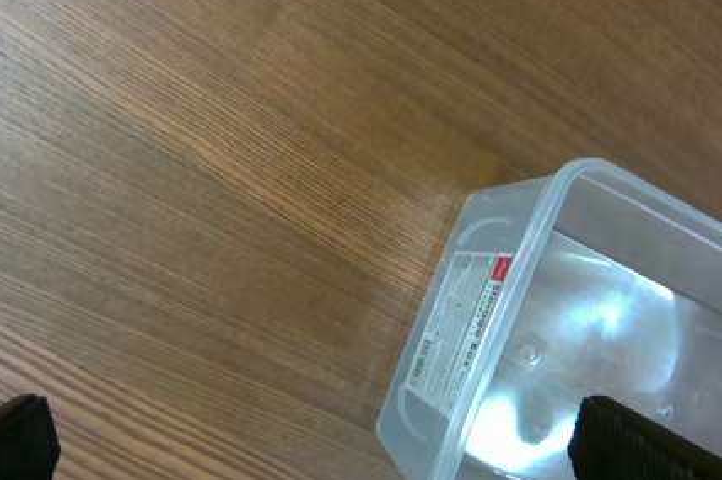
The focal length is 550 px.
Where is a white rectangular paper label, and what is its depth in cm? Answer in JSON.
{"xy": [473, 283], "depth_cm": 27.6}
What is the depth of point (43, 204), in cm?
27.5
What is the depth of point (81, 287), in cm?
28.1
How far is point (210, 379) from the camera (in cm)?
29.9
